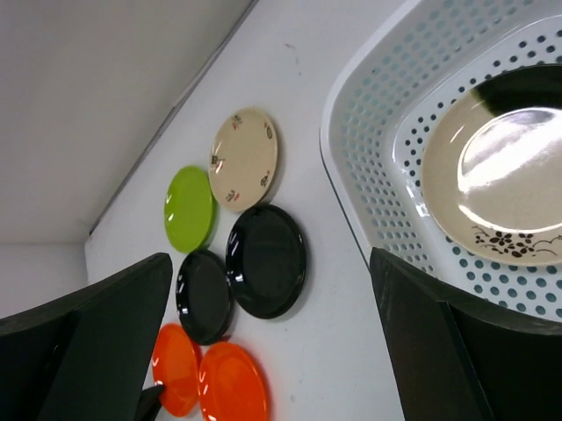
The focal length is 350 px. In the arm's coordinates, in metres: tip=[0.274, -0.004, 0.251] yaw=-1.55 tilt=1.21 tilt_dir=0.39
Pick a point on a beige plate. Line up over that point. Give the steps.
Beige plate: pixel (500, 184)
Going straight down, the gripper lands at: (451, 266)
Gap right in the image ≈ 0.045 m
Gap up in the image ≈ 0.065 m
Image right, in the arm's axes = (cos(yaw), sin(yaw)) = (cos(-1.55), sin(-1.55)) = (0.021, -1.000)
Image up, in the arm's axes = (-sin(yaw), cos(yaw)) = (1.000, 0.021)
Move = gap right × image right + gap up × image up = 0.045 × (0.021, -1.000) + 0.065 × (1.000, 0.021) = (0.066, -0.044) m
Target = tip + move = (0.274, -0.004) + (0.066, -0.044) = (0.340, -0.048) m
Length of the move = √(0.066² + (-0.044)²) = 0.079 m
Already lined up (within 0.02 m)? 0.079 ≥ 0.02, so no
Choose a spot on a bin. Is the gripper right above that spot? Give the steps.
Bin: pixel (368, 175)
Going straight down, the gripper lands at: (451, 266)
Gap right in the image ≈ -0.050 m
Gap up in the image ≈ 0.084 m
Image right, in the arm's axes = (cos(yaw), sin(yaw)) = (cos(-1.55), sin(-1.55)) = (0.021, -1.000)
Image up, in the arm's axes = (-sin(yaw), cos(yaw)) = (1.000, 0.021)
Move = gap right × image right + gap up × image up = -0.050 × (0.021, -1.000) + 0.084 × (1.000, 0.021) = (0.083, 0.052) m
Target = tip + move = (0.274, -0.004) + (0.083, 0.052) = (0.357, 0.048) m
Length of the move = √(0.083² + 0.052²) = 0.098 m
Lined up (within 0.02 m)? 0.098 ≥ 0.02, so no
